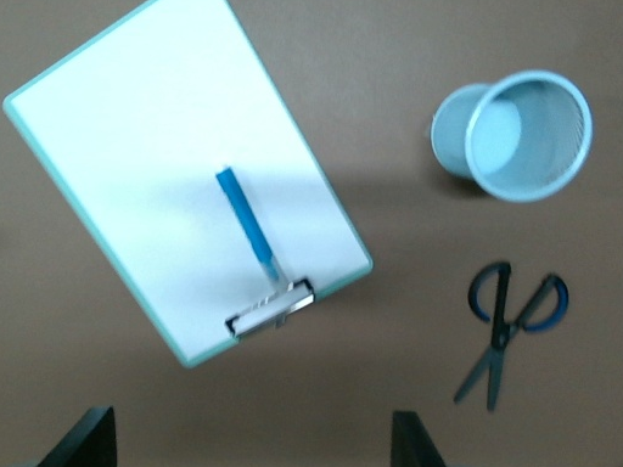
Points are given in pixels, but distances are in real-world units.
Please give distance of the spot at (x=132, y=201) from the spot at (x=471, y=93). 315 millimeters
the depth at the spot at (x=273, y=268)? 452 millimeters
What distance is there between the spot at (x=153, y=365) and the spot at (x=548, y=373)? 412 millimeters
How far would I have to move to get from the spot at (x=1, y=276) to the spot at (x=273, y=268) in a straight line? 274 millimeters
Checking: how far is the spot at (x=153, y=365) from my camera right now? 479 millimeters
